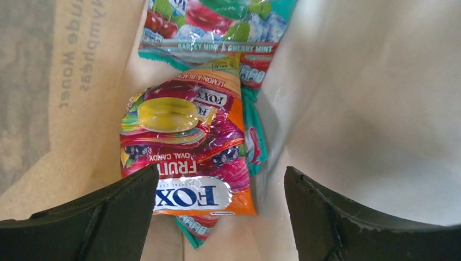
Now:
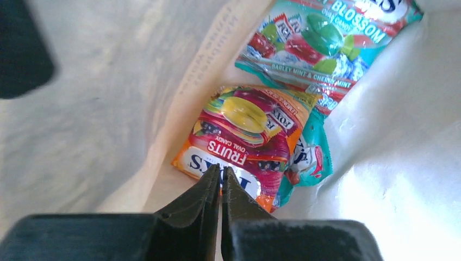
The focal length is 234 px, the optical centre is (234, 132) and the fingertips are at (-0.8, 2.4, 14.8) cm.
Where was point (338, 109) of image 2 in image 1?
[268, 79]
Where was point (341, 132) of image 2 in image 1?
[277, 105]
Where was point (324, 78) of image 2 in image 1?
[241, 47]
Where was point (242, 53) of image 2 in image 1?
[141, 39]
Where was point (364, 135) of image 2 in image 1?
[298, 103]
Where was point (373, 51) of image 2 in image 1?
[286, 1]
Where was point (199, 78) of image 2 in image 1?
[86, 81]
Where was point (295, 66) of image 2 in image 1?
[204, 40]
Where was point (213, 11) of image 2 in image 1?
out of view
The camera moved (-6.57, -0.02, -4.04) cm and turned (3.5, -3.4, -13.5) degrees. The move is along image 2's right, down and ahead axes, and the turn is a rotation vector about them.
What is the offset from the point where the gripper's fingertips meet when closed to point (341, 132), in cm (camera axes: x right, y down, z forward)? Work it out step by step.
Same point in image 1: (277, 105)
Lens distortion: small
Without the rotation = (277, 105) rotated by (-3.5, 3.4, 13.5) degrees = (295, 132)
Shift in x = 295 − 341 = -46 px
Pixels from centre = 295 − 234 = 61 px
Depth = (focal length × move right − pixels from centre × move ahead) ÷ shift = (234 × (-6.57) − 61 × (-4.04)) ÷ (-46) = (-1537.38 − (-246.44)) ÷ (-46) = -1290.94 ÷ (-46) = 28.1 cm
Right of the camera = (x − centre x) × depth ÷ focal length = (341 − 234) × 28.1 ÷ 234 = 12.8 cm
Down from the camera = (y − centre y) × depth ÷ focal length = (132 − 132) × 28.1 ÷ 234 = 0.0 cm
From the fingertips = (right, down, depth) − fingertips = (12.8, 0.0, 28.1) − (-0.8, 2.4, 14.8) = (13.6, -2.4, 13.3) cm
Between the fingers? no
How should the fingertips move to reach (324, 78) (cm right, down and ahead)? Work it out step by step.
Same point in image 1: (241, 47)
Lens distortion: small
Without the rotation = (241, 47) rotated by (-3.5, 3.4, 13.5) degrees = (272, 68)
Shift in x = 272 − 324 = -52 px
Pixels from centre = 272 − 234 = 38 px
Depth = (focal length × move right − pixels from centre × move ahead) ÷ shift = (234 × (-6.57) − 38 × (-4.04)) ÷ (-52) = (-1537.38 − (-153.52)) ÷ (-52) = -1383.86 ÷ (-52) = 26.6 cm
Right of the camera = (x − centre x) × depth ÷ focal length = (324 − 234) × 26.6 ÷ 234 = 10.2 cm
Down from the camera = (y − centre y) × depth ÷ focal length = (78 − 132) × 26.6 ÷ 234 = -6.1 cm
From the fingertips = (right, down, depth) − fingertips = (10.2, -6.1, 26.6) − (-0.8, 2.4, 14.8) = (11.0, -8.5, 11.8) cm
Between the fingers? no
